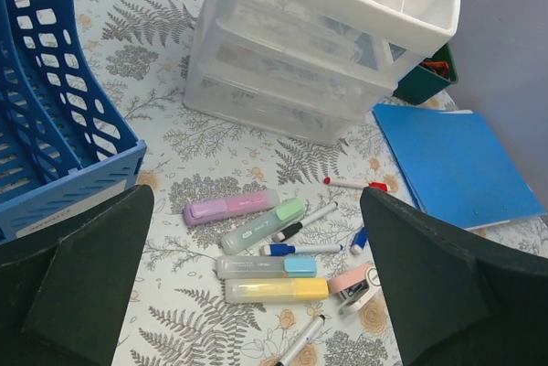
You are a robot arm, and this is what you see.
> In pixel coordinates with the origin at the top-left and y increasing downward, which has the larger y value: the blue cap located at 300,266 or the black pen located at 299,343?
the black pen
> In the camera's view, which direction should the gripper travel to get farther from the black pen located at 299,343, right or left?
left
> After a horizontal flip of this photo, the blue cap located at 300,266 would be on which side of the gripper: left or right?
left
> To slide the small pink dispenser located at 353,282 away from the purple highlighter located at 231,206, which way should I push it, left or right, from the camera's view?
right
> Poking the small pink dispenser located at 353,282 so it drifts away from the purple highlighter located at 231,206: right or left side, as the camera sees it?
left
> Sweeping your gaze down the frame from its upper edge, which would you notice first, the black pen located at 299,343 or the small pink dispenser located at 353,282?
the small pink dispenser
